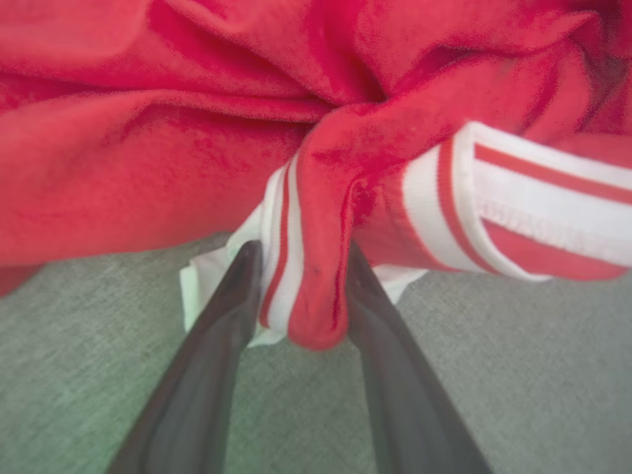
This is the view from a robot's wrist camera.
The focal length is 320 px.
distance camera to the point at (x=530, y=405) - 12.1 centimetres
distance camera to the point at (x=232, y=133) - 9.4 centimetres
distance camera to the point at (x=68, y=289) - 9.2 centimetres
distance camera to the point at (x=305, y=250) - 8.5 centimetres
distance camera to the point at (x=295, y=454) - 9.7 centimetres
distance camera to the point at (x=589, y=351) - 13.3 centimetres
